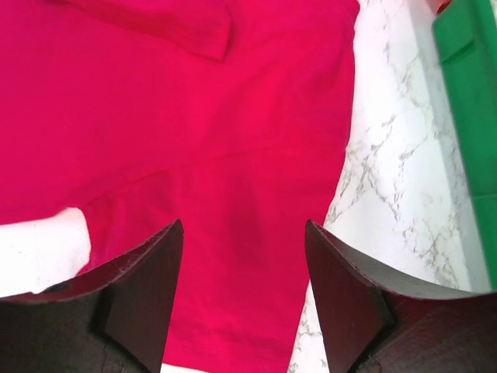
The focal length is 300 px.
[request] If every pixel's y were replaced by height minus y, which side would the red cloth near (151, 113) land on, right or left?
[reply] Left
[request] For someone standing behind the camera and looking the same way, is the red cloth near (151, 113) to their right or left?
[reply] Left
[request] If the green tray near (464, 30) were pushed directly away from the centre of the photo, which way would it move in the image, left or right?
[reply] Right
